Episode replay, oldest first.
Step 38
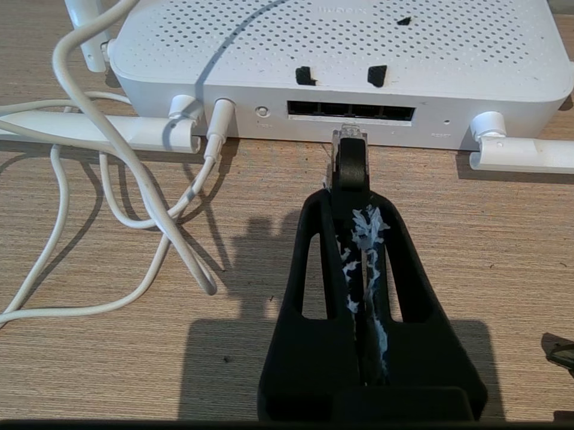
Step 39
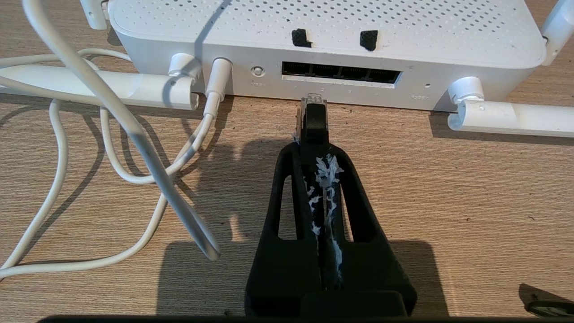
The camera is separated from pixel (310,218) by 86 mm.
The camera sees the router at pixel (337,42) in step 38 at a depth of 167 mm.
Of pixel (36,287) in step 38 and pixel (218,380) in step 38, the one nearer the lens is pixel (218,380) in step 38.
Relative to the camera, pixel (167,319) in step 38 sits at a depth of 152 mm.
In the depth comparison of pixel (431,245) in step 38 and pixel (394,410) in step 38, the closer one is pixel (394,410) in step 38.
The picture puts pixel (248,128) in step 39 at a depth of 145 mm.
